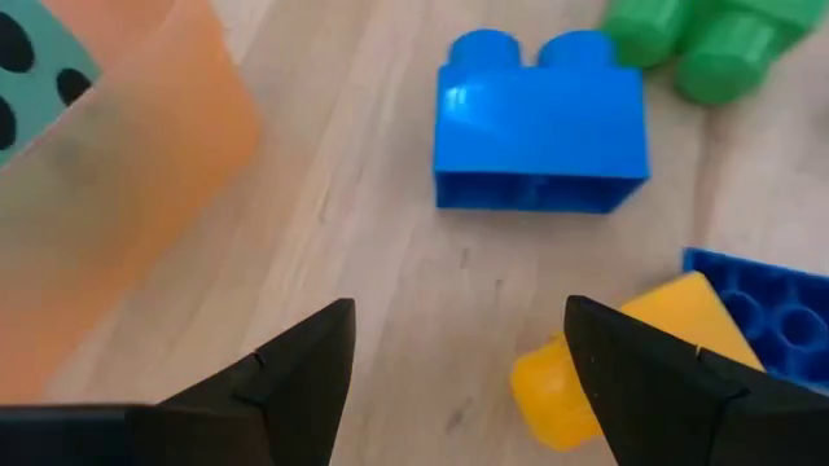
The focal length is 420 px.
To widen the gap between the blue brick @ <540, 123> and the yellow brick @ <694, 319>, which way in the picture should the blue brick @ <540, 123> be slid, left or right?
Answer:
left
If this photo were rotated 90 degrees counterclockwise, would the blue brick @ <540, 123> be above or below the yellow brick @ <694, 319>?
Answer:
below
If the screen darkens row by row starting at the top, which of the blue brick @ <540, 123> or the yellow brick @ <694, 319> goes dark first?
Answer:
the blue brick
